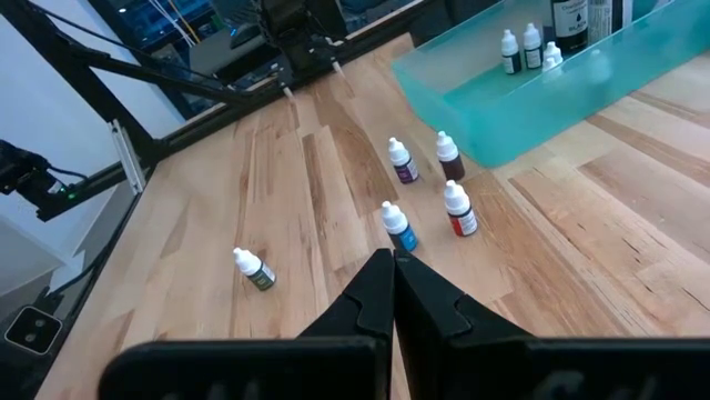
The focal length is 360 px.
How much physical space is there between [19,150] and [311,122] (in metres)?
0.581

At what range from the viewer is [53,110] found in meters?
2.452

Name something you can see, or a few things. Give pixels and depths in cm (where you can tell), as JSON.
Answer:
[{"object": "tray", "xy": [479, 102]}, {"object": "loose bottles", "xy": [396, 227], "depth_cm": 27.4}]

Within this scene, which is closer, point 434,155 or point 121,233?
point 434,155

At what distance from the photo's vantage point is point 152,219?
54.6cm

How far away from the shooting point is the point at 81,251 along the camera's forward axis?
250.0cm

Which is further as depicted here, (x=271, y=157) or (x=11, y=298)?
(x=11, y=298)

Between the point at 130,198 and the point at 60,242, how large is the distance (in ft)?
7.973

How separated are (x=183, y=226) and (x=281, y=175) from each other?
152mm

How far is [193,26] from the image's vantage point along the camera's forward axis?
10.941ft

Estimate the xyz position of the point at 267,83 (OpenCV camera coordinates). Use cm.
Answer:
(-19.4, -24.2, 74.4)

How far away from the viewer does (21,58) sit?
235.4 cm

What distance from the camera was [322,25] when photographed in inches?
27.93

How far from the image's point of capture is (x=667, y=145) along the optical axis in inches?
10.38

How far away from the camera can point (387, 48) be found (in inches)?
26.68

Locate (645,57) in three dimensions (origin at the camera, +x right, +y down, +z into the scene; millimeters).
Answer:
(240, -121, 301)

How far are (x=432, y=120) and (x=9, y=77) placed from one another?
3078 mm

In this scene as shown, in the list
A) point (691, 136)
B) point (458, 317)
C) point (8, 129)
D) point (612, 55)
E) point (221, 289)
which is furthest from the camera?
point (8, 129)
